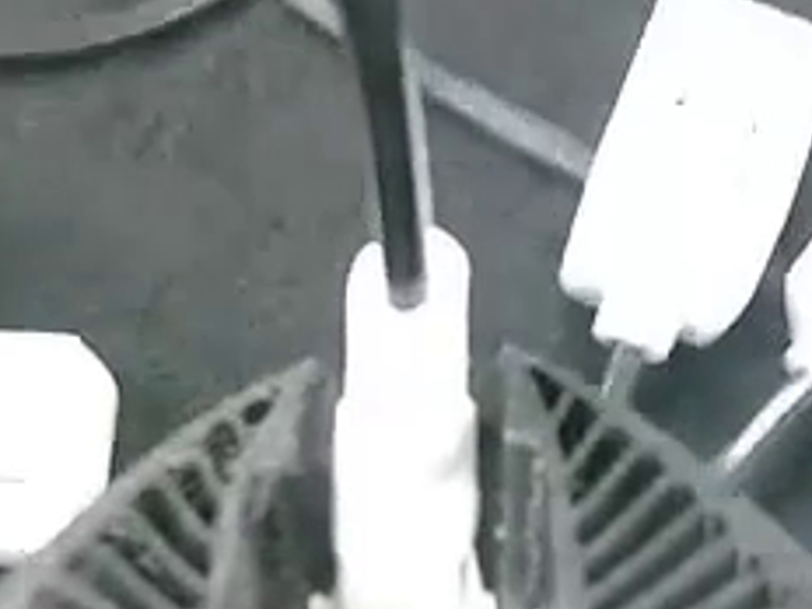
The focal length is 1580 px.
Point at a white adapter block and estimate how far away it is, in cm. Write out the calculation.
Pixel: (719, 110)
Opposite edges: (600, 140), (786, 212)
Apparent span = sqrt((786 - 600)^2 + (212 - 140)^2) = 199 px
Physical span: about 3.1 cm
Depth = focal length * physical span / apparent span = 1580 * 3.1 / 199 = 24.6 cm
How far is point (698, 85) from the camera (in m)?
0.253
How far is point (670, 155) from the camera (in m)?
0.249
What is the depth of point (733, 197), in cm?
24.8
